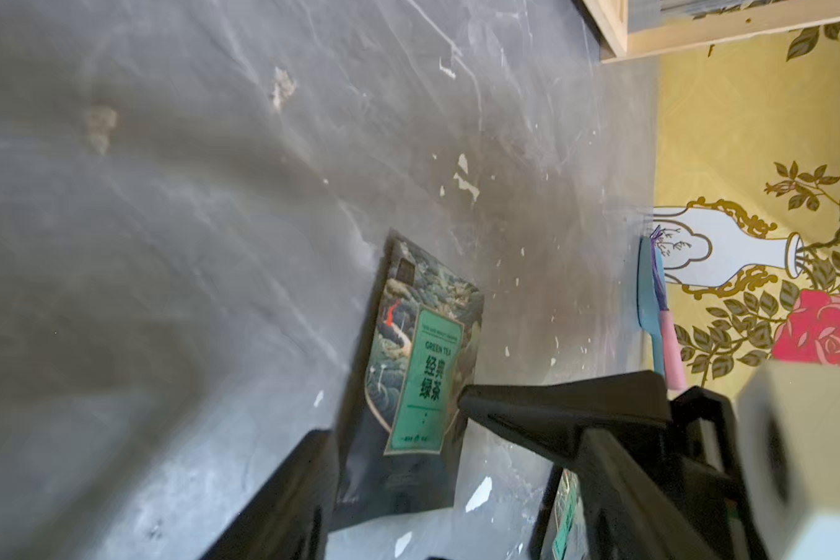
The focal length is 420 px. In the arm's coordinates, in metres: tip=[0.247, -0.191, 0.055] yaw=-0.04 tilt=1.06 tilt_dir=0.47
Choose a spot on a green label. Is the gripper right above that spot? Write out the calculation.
Green label: pixel (417, 435)
Where the gripper would land: (302, 397)
Error right in the image ≈ 0.053 m
Error up in the image ≈ -0.033 m
Image right, in the arm's axes = (cos(yaw), sin(yaw)) = (cos(-0.04), sin(-0.04)) = (0.999, -0.040)
Image up, in the arm's axes = (-sin(yaw), cos(yaw)) = (0.040, 0.999)
Move = error right · image right + error up · image up = 0.053 · (0.999, -0.040) + (-0.033) · (0.040, 0.999) = (0.052, -0.035) m
Goal = tip + move = (0.247, -0.191) + (0.052, -0.035) = (0.299, -0.226) m
Length of the move = √(0.052² + (-0.035)²) = 0.063 m
Lined up (within 0.02 m)? 0.063 ≥ 0.02, so no
